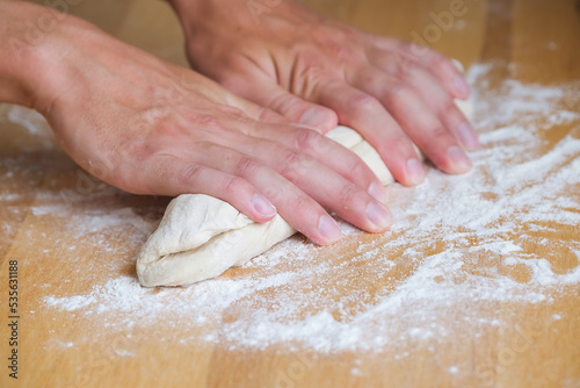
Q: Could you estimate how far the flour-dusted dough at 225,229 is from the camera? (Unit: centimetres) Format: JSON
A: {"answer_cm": 58.4}
